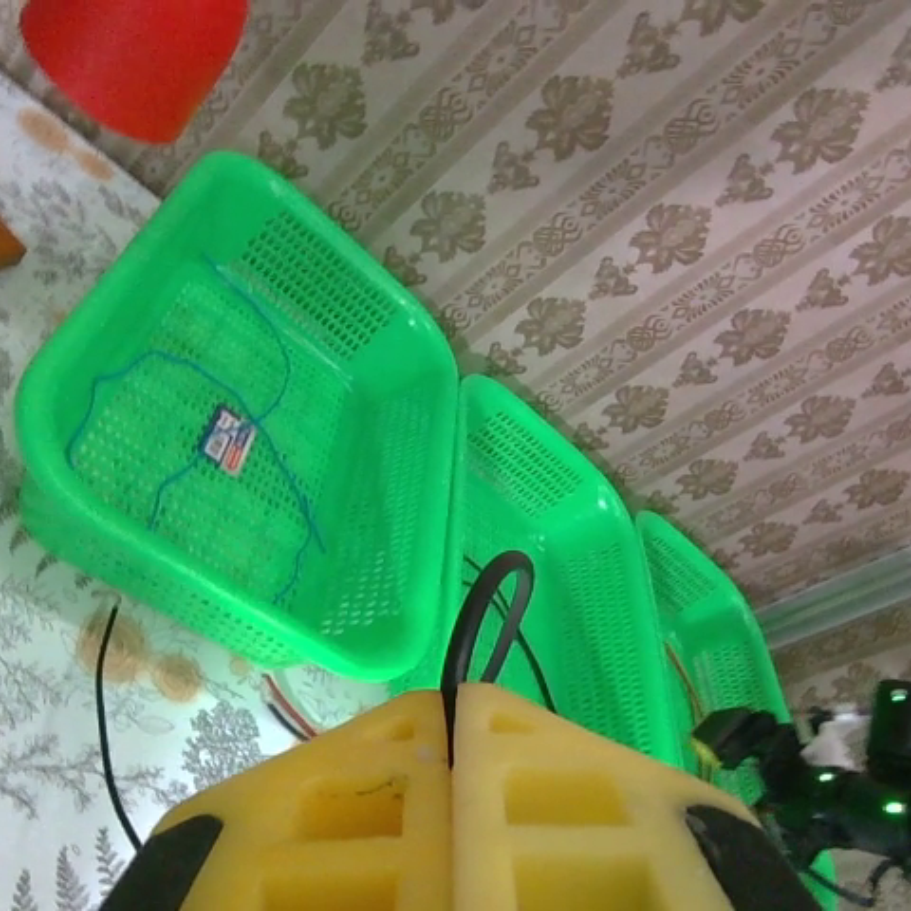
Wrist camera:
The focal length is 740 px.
[request] Someone directly in front of the camera, looking back at it, wants to face the small tag at <228, 441>. Should they turn left or right?
[A] left
[B] right
[reply] B
[request] If the small tag at <228, 441> were dragged vertically to the bottom of the photo, would the bottom-right quarter contain it?
[A] yes
[B] no
[reply] B
